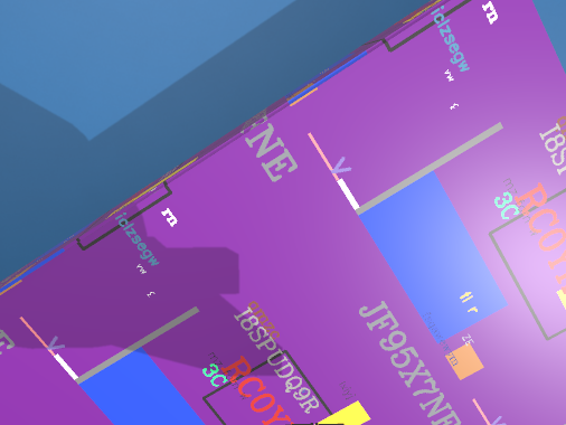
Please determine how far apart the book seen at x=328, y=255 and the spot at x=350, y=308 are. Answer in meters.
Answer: Straight line: 0.02 meters.
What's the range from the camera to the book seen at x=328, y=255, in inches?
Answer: Roughly 6 inches.
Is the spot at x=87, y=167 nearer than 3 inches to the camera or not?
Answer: no
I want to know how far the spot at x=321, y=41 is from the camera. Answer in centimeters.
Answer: The depth is 16 centimeters.
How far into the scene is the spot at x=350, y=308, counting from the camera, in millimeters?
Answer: Approximately 153 millimeters.
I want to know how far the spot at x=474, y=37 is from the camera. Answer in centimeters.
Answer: Depth: 13 centimeters.
